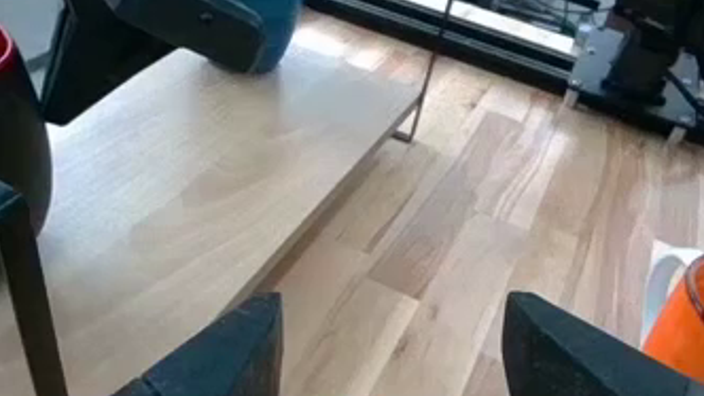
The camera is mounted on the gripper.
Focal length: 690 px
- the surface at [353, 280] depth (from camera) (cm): 42.8
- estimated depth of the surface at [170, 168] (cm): 40.8
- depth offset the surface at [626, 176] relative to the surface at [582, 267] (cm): 11.7
